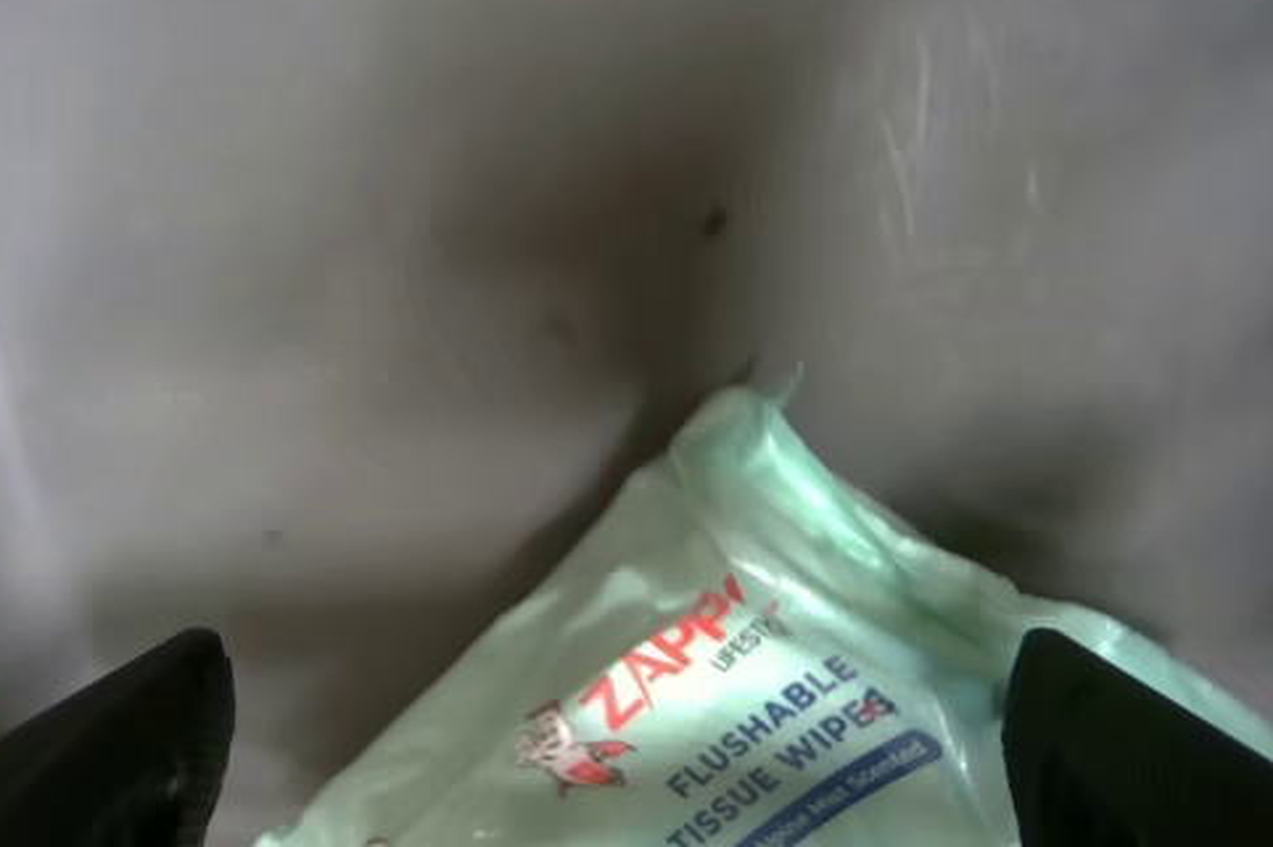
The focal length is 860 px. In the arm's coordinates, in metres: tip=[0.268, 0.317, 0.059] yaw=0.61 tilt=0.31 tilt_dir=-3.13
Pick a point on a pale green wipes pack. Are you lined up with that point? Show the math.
Pale green wipes pack: at (812, 663)
Where the gripper would land: (625, 611)
Offset right in the image ≈ 0.023 m
Offset up in the image ≈ -0.002 m
Image right, in the arm's axes = (cos(yaw), sin(yaw)) = (cos(0.61), sin(0.61)) = (0.820, 0.573)
Image up, in the arm's axes = (-sin(yaw), cos(yaw)) = (-0.573, 0.820)
Move = offset right · image right + offset up · image up = 0.023 · (0.820, 0.573) + (-0.002) · (-0.573, 0.820) = (0.020, 0.012) m
Target = tip + move = (0.268, 0.317) + (0.020, 0.012) = (0.288, 0.329) m
Distance to move = √(0.020² + 0.012²) = 0.023 m
Lined up (within 0.02 m)? 0.023 ≥ 0.02, so no
